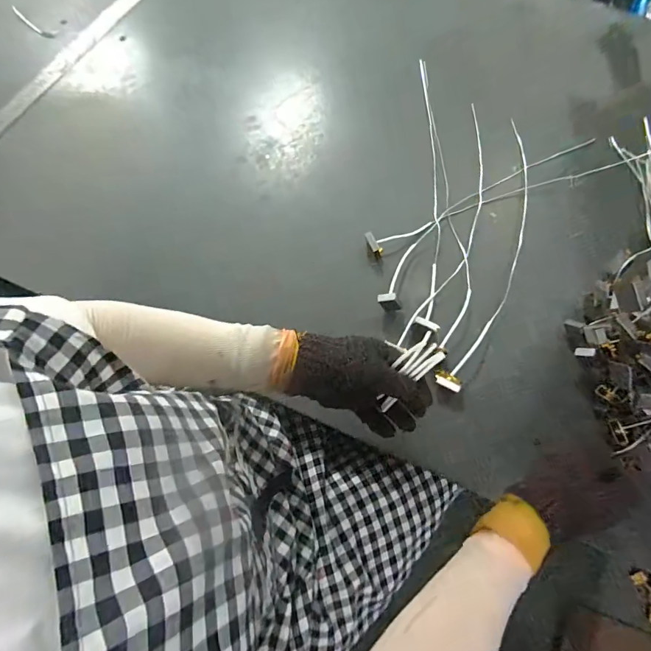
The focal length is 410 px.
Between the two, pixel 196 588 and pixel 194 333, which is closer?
pixel 196 588

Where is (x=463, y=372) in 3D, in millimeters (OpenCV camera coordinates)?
(187, 61, 546)

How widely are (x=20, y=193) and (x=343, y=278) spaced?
0.51m

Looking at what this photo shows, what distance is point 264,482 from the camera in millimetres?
483

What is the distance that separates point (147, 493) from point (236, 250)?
0.47 metres

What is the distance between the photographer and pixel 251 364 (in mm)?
417

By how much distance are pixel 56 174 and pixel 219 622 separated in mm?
696

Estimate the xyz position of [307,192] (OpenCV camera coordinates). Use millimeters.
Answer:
(-26, -217, 658)

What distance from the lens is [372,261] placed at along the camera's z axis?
0.62 m

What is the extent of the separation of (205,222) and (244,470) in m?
0.40

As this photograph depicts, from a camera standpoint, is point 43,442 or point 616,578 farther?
point 616,578

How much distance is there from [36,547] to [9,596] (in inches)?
0.74

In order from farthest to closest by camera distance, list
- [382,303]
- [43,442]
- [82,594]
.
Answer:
[382,303], [43,442], [82,594]

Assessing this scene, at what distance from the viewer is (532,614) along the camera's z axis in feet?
3.85

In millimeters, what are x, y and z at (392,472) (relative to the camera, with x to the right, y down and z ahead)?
(95, 196, 573)

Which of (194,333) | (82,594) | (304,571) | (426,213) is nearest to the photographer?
(82,594)

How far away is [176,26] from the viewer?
85.6 cm

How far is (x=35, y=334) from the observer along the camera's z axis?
0.918 ft

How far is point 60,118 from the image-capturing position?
0.70 meters

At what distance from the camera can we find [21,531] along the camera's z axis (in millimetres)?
203

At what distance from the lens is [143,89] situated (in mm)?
735

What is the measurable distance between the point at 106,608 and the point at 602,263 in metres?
0.68

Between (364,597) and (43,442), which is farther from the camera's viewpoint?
(364,597)
